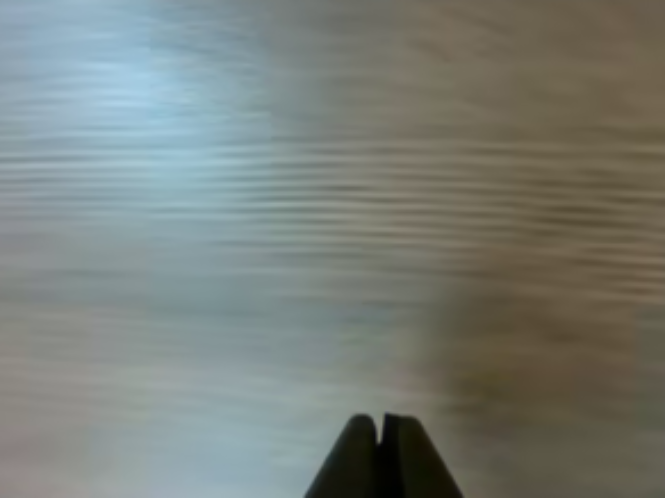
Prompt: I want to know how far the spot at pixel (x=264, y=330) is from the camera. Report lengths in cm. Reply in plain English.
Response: 12.2cm, roughly.

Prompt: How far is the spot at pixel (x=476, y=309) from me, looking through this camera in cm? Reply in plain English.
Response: I'd estimate 10.5cm.

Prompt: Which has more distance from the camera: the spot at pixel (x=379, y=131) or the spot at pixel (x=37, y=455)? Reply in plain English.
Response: The spot at pixel (x=37, y=455) is the farther one.

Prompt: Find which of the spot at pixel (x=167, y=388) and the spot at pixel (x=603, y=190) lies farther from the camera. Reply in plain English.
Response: The spot at pixel (x=167, y=388) is more distant.

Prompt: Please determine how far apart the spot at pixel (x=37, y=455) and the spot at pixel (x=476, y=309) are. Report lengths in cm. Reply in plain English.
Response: They're about 11.3cm apart.

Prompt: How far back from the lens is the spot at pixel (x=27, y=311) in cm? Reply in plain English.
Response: Approximately 14.4cm.

